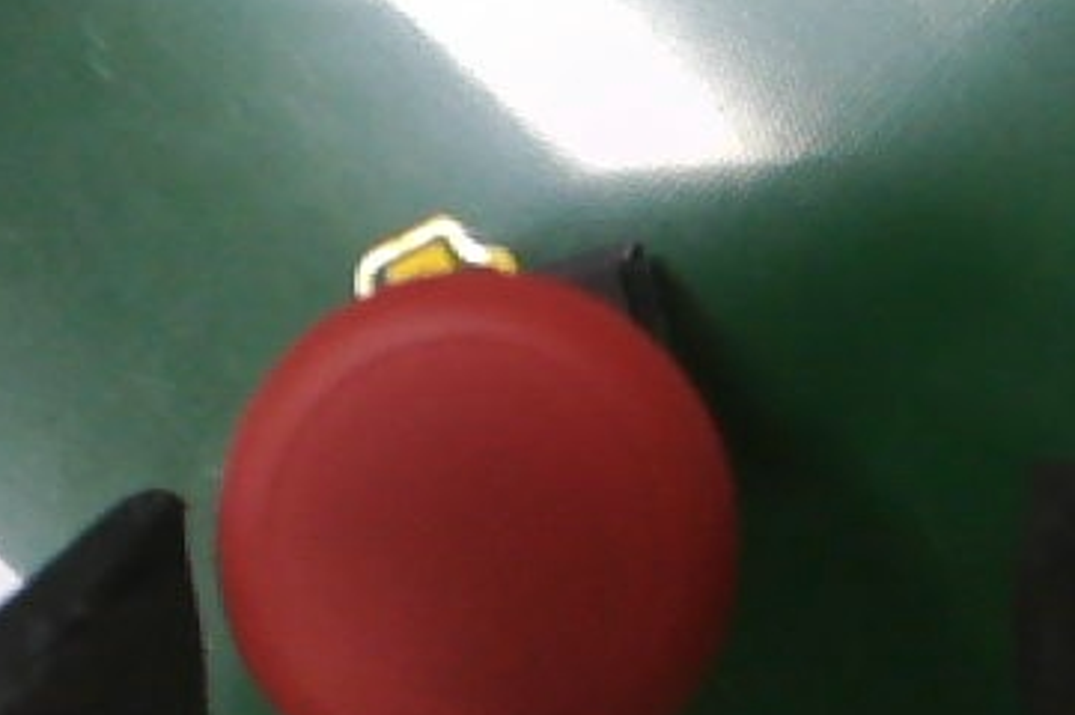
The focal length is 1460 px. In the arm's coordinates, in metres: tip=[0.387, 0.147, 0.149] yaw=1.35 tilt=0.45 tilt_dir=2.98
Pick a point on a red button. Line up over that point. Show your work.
Red button: at (480, 501)
Going straight down, the gripper lands at: (632, 594)
Error right in the image ≈ -0.009 m
Error up in the image ≈ 0.010 m
Image right, in the arm's axes = (cos(yaw), sin(yaw)) = (cos(1.35), sin(1.35)) = (0.219, 0.976)
Image up, in the arm's axes = (-sin(yaw), cos(yaw)) = (-0.976, 0.219)
Move = error right · image right + error up · image up = -0.009 · (0.219, 0.976) + 0.010 · (-0.976, 0.219) = (-0.012, -0.007) m
New position = tip + move = (0.387, 0.147) + (-0.012, -0.007) = (0.375, 0.140) m
Length of the move = √((-0.012)² + (-0.007)²) = 0.014 m
Already lined up (within 0.02 m)? 0.014 < 0.02, so yes
